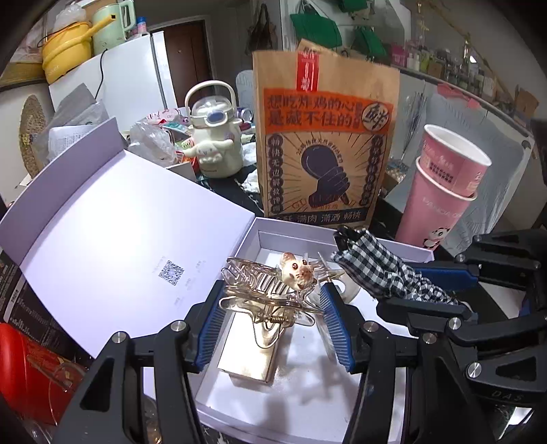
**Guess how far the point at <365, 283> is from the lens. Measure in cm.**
Close to 9.9cm.

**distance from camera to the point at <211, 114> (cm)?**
31.0cm or so.

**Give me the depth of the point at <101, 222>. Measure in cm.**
I'd estimate 16.7cm.

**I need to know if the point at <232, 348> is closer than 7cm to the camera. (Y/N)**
N

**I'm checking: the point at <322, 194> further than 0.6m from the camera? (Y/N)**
N

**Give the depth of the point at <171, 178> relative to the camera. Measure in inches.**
The camera is 9.0in from the point at <171, 178>.

